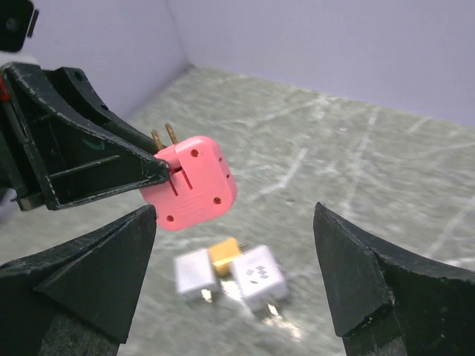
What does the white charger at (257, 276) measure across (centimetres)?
About 5 cm.

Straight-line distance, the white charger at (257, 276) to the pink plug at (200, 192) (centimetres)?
About 19 cm.

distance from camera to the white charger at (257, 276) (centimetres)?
About 36 cm.

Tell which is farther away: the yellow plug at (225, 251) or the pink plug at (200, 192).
The yellow plug.

